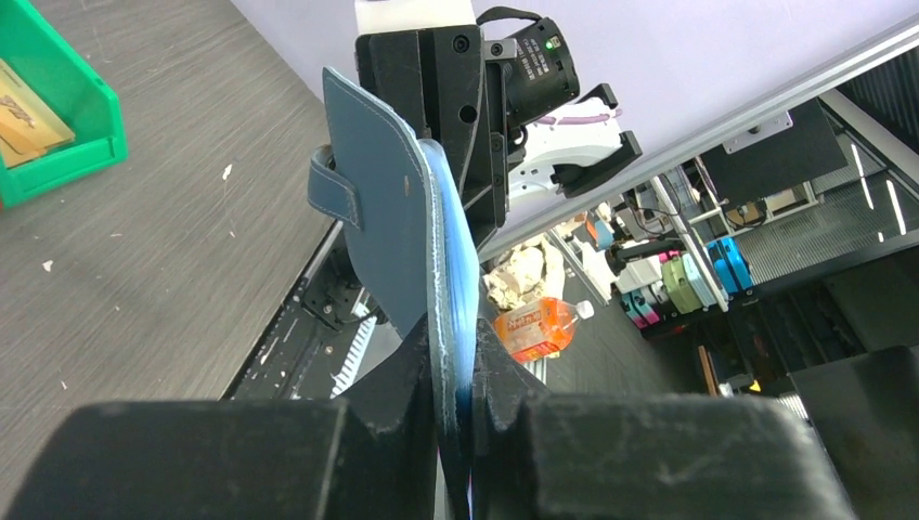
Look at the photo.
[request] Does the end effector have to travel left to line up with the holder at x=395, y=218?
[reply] yep
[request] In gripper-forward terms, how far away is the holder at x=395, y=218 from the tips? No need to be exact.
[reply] 1 in
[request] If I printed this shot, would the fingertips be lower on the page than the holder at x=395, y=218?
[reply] yep
